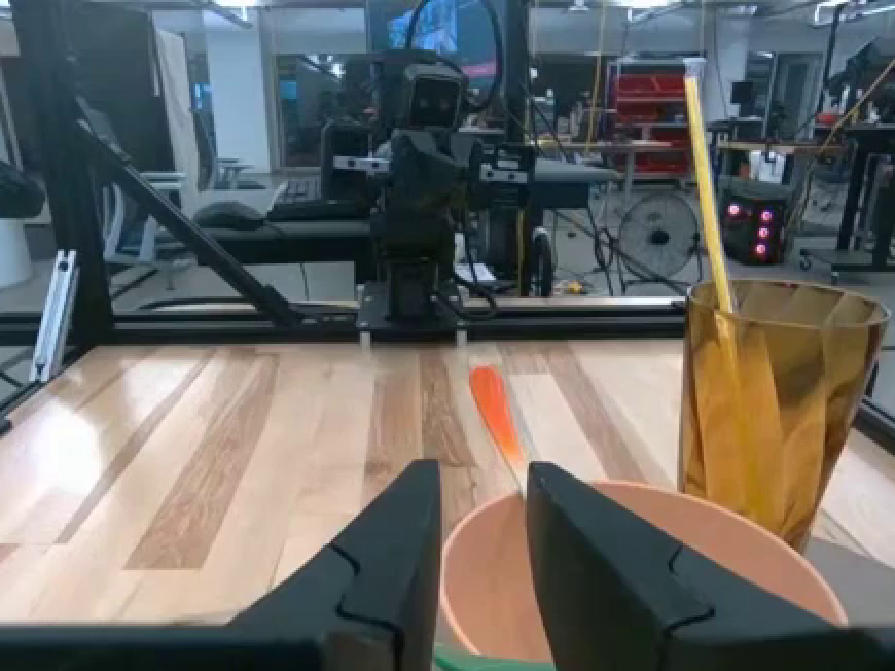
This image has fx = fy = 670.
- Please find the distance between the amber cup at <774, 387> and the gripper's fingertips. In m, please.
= 0.239
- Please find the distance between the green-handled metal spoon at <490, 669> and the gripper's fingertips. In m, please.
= 0.135
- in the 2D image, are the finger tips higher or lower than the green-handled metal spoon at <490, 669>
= higher
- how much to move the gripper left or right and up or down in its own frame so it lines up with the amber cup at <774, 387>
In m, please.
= right: 0.147, down: 0.053
